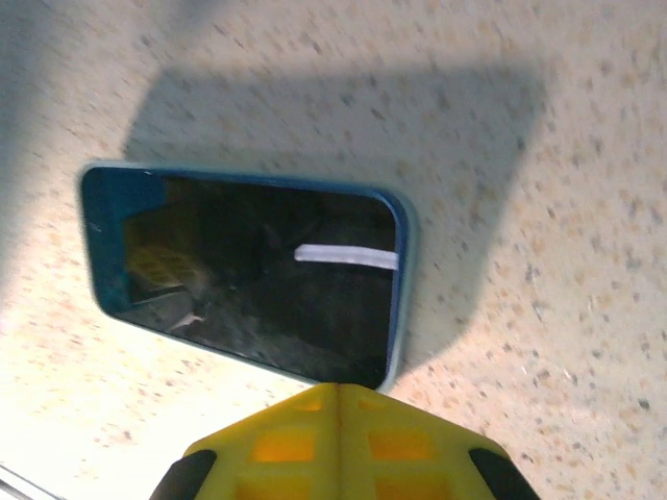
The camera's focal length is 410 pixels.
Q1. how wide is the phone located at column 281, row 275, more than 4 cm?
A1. Yep

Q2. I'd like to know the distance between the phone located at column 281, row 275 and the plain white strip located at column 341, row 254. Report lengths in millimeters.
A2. 26 mm

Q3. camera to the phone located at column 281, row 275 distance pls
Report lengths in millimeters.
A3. 151 mm

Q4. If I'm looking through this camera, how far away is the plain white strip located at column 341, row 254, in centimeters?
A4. 14.0 cm

